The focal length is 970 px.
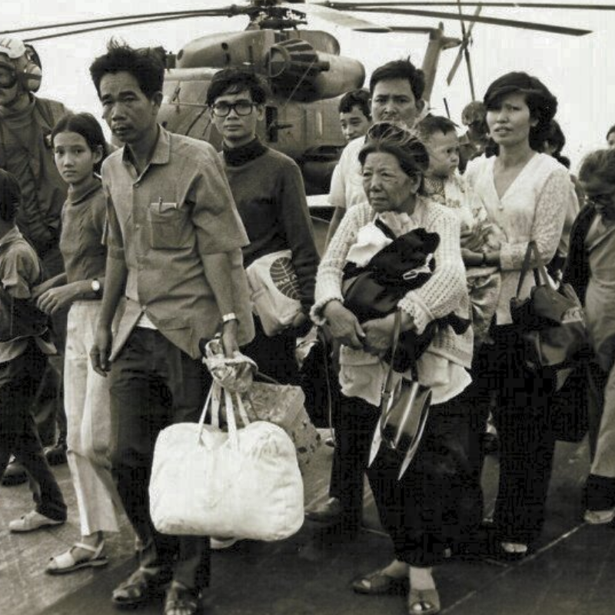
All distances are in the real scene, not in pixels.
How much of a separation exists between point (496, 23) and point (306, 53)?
4.13m

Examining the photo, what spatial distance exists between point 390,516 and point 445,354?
0.60 meters

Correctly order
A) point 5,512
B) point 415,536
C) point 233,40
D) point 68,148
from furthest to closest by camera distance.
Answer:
point 233,40, point 5,512, point 68,148, point 415,536

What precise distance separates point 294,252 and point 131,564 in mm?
1465

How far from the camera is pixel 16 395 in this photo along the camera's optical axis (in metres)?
4.45

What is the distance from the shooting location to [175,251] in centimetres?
348

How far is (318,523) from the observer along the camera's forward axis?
14.2 feet

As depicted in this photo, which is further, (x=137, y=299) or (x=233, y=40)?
(x=233, y=40)

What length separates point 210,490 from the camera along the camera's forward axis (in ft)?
10.1

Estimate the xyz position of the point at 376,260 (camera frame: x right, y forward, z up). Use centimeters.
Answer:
(24, 332, 16)

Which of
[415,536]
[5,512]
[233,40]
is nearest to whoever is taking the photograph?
[415,536]

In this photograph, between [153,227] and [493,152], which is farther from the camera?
[493,152]

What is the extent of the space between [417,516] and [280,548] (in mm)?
943

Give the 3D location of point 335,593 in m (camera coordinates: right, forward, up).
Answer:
(0.11, 3.63, -1.07)

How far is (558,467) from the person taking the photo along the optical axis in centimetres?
516

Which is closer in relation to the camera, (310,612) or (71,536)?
(310,612)

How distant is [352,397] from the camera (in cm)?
368

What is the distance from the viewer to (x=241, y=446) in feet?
10.3

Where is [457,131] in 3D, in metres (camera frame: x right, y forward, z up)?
(0.61, 3.93, 0.71)

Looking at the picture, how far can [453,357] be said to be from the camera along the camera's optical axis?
11.2 ft

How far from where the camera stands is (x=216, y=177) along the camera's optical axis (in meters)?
3.49

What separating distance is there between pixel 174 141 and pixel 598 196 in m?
1.79

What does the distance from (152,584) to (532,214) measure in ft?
6.59
